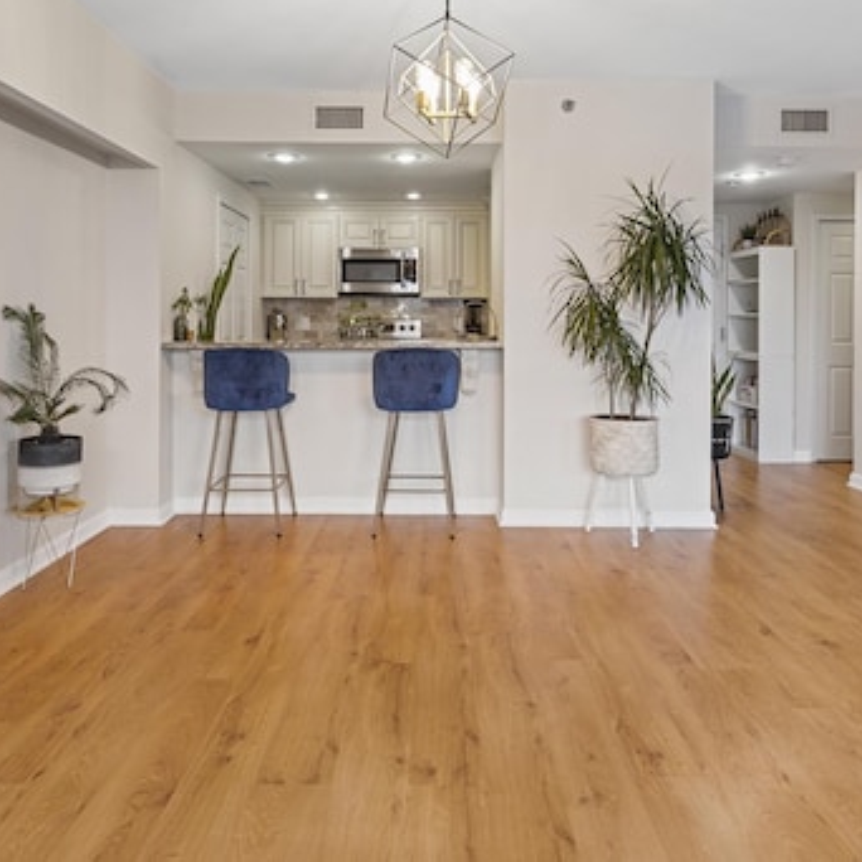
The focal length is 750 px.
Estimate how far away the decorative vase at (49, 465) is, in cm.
314.8
